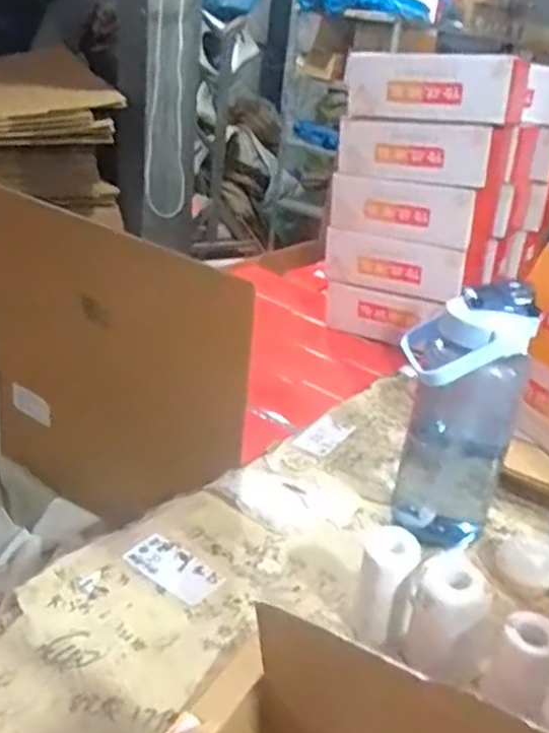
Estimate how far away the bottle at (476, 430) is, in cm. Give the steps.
Edge pixels: (490, 282), (426, 544)
Actual span ≈ 28.6 cm
Span in pixels = √((490 − 426)² + (544 − 282)²) = 270 px
Focal length ≈ 710 px
Distance = focal length × actual span ÷ span in pixels = 710 × 28.6 ÷ 270 = 75.2 cm
